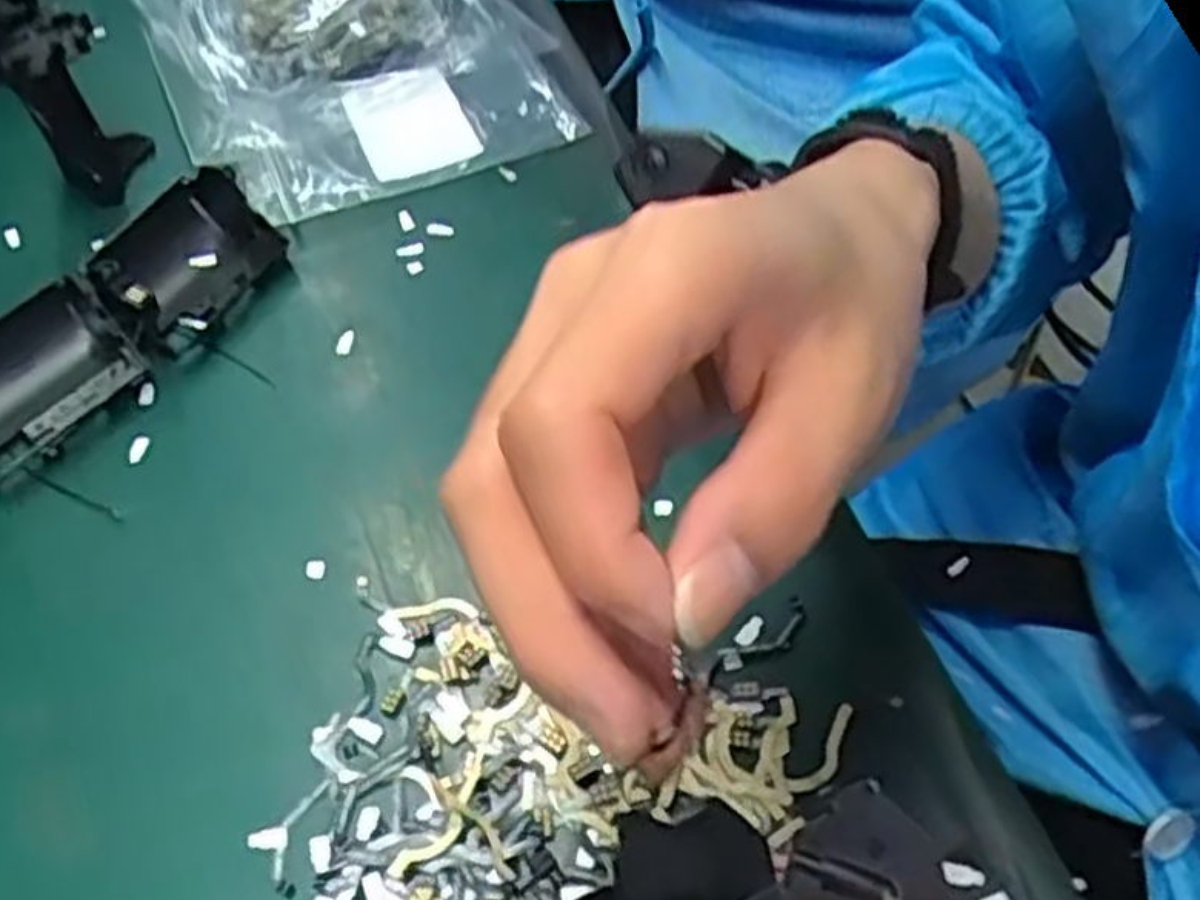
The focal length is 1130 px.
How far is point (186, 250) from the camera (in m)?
0.437
